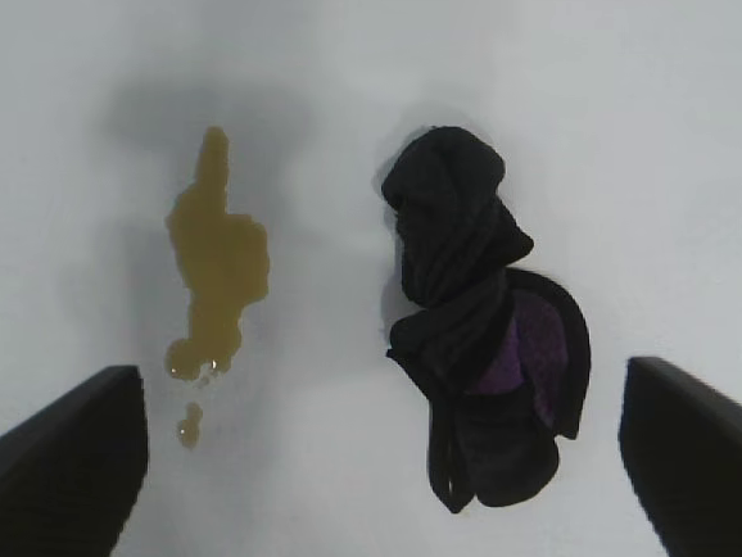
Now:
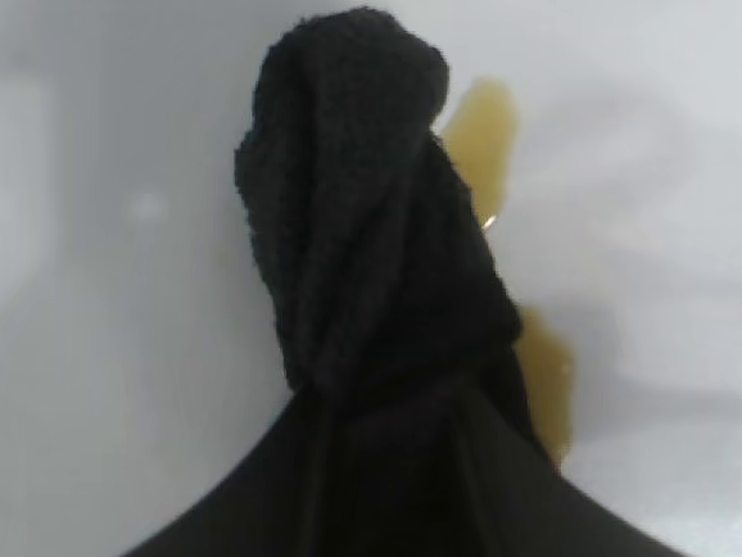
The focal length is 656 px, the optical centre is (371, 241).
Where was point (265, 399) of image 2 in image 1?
[151, 263]
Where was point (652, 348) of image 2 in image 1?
[307, 204]
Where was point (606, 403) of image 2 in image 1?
[293, 232]
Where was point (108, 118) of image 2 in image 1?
[68, 151]
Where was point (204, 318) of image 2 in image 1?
[120, 232]
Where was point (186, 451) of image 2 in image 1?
[120, 293]
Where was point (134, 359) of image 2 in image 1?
[92, 257]
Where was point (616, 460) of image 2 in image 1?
[300, 255]
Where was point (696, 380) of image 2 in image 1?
[327, 214]
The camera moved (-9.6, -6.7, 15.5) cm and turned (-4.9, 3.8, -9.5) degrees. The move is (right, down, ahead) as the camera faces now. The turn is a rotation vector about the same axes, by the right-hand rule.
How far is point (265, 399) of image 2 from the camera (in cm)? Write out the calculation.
Same point in image 1: (151, 263)
Lens distortion: small
With the camera's turn undone = (151, 263) rotated by (4.9, -3.8, 9.5) degrees = (105, 166)
Disparity in y = 166 - 399 = -233 px
Pixels from centre = 166 - 241 = -75 px
Depth = (focal length · move down - pixels from centre · move ahead) / disparity = (656 · (-6.7) - (-75) · 15.5) / (-233) = (-4395.2 - (-1162.5)) / (-233) = -3232.7 / (-233) = 13.9 cm
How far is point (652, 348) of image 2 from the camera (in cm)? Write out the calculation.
Same point in image 1: (307, 204)
Lens distortion: small
With the camera's turn undone = (307, 204) rotated by (4.9, -3.8, 9.5) degrees = (274, 133)
Disparity in x = 274 - 652 = -378 px
Pixels from centre = 274 - 371 = -97 px
Depth = (focal length · move right - pixels from centre · move ahead) / disparity = (656 · (-9.6) - (-97) · 15.5) / (-378) = (-6297.6 - (-1503.5)) / (-378) = -4794.1 / (-378) = 12.7 cm
